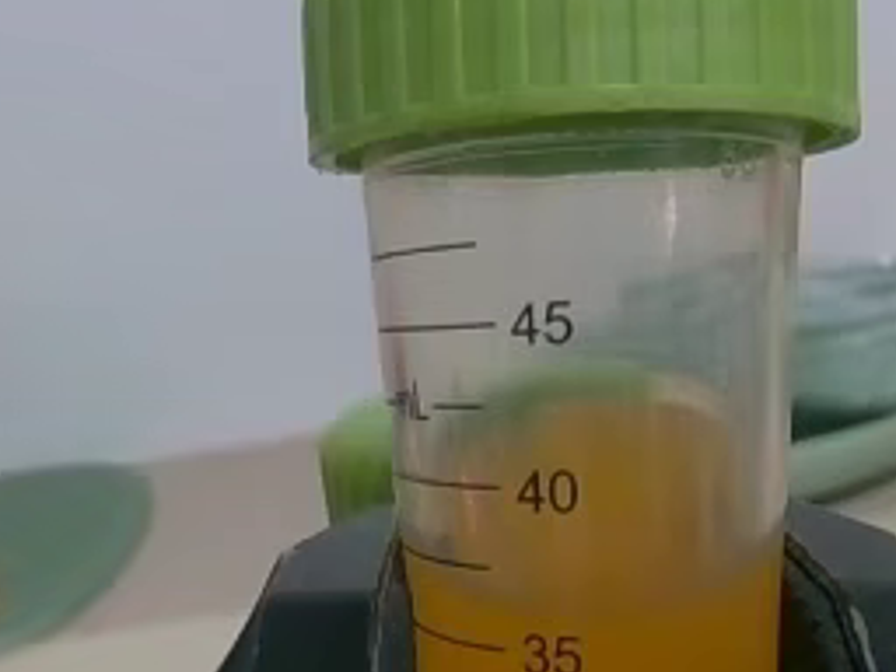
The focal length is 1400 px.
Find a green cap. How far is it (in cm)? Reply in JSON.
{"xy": [582, 1], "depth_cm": 7.2}
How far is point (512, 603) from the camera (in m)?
0.082
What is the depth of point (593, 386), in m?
0.079
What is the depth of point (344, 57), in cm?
8.0
